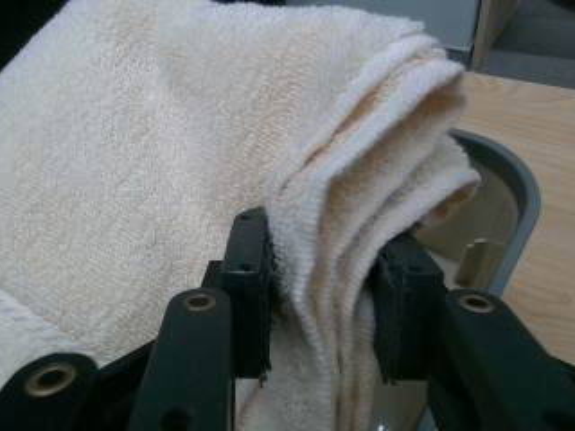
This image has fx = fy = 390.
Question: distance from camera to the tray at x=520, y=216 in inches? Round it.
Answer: 6 in

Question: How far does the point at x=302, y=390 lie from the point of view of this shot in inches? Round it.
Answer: 3 in

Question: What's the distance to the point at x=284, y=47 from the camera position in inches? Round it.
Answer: 3 in

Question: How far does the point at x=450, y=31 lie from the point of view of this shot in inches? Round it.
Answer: 48 in

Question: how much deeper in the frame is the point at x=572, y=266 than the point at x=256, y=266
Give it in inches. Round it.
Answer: 6 in

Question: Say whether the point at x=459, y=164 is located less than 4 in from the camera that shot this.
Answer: yes

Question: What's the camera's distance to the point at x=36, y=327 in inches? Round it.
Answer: 4 in

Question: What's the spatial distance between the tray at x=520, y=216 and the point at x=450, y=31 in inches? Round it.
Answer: 50 in

